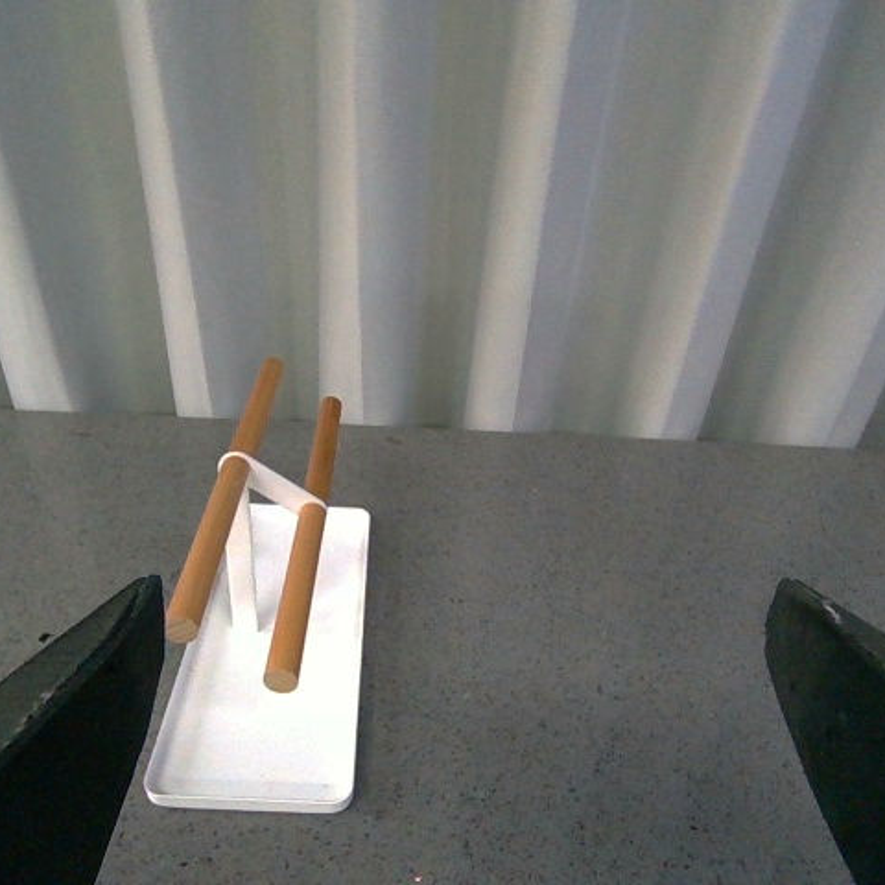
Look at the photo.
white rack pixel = (266, 708)
